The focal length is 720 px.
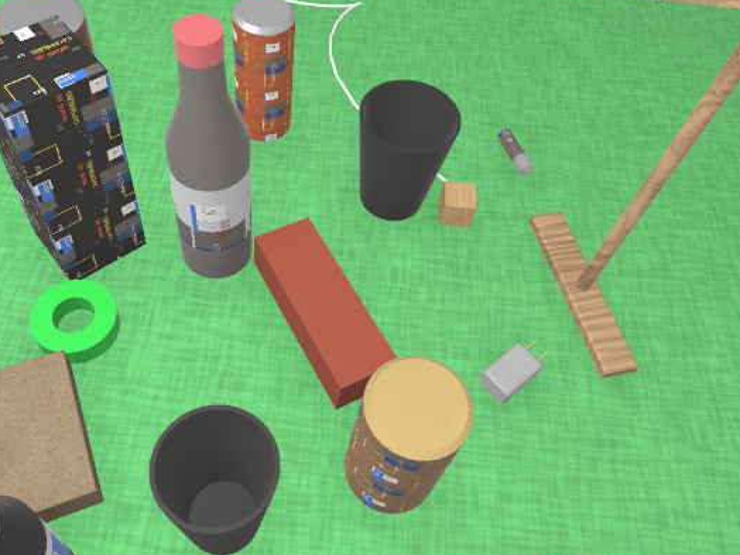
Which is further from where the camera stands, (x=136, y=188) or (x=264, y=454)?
(x=136, y=188)

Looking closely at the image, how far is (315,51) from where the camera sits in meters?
0.765

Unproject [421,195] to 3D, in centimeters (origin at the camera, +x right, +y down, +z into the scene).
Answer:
(4.4, -7.2, 62.8)

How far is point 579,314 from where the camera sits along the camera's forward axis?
610 millimetres

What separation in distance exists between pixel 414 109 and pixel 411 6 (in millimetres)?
265

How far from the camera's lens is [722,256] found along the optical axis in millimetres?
679

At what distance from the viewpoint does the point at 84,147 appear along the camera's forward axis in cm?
47.6

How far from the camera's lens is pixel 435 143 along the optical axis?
62.9 centimetres

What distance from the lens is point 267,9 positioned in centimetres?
58.7

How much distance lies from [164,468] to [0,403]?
15.4 cm

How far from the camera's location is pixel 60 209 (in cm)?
50.2

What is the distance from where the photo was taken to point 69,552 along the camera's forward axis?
449mm

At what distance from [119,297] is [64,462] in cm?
14.9

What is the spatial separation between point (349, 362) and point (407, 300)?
10.3 cm

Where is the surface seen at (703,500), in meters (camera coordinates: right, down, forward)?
(0.244, 0.163, 0.548)
